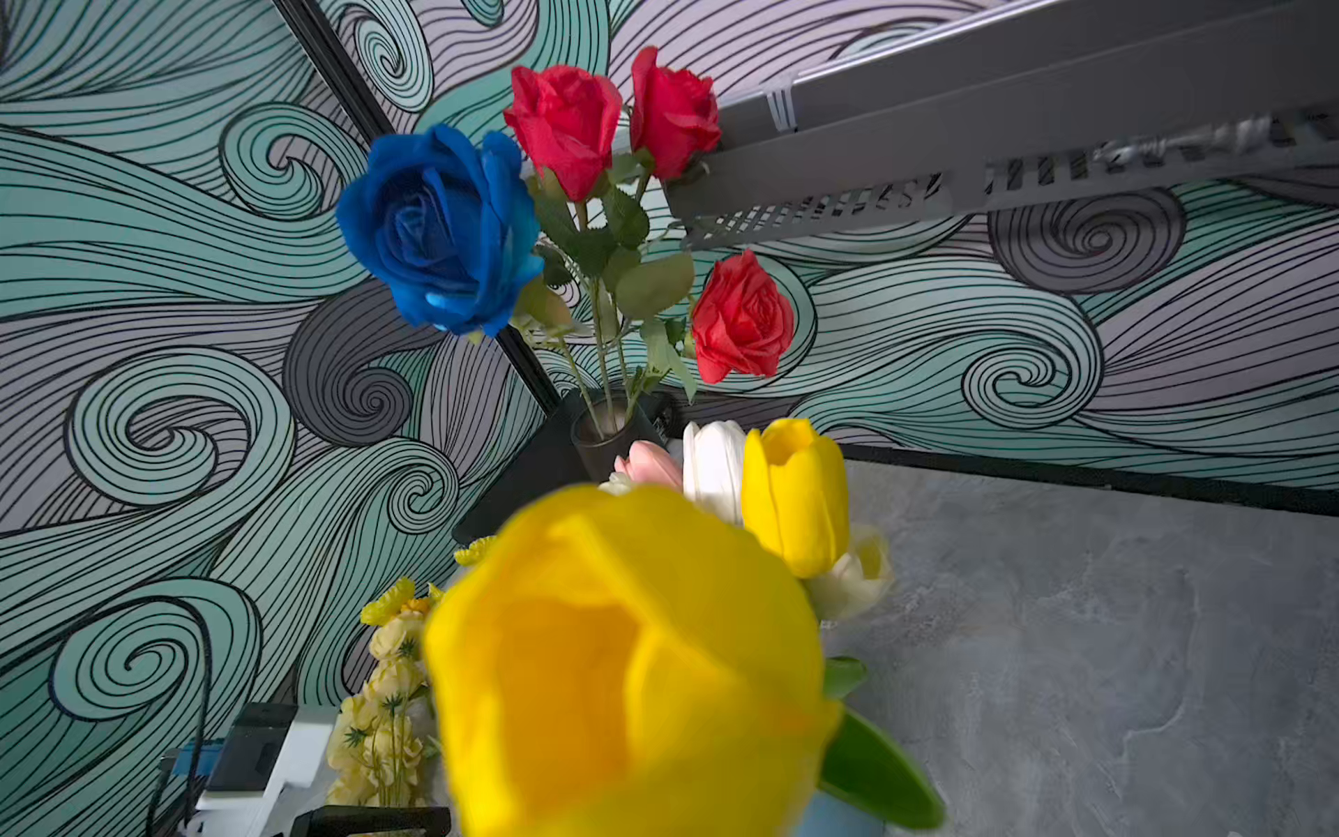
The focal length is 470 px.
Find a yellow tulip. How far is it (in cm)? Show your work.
Pixel: (792, 498)
Endpoints: (741, 500), (847, 497)
Size in the image = √((847 - 741)² + (500 - 497)²) = 106 px
Real size ≈ 3.0 cm
Depth = focal length × real size / size in the image = 470 × 3.0 / 106 = 13.3 cm
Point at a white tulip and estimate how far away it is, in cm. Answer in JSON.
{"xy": [713, 446], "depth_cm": 20.1}
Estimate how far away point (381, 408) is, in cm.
62.8
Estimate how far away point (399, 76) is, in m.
0.562
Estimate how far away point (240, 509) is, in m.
0.515
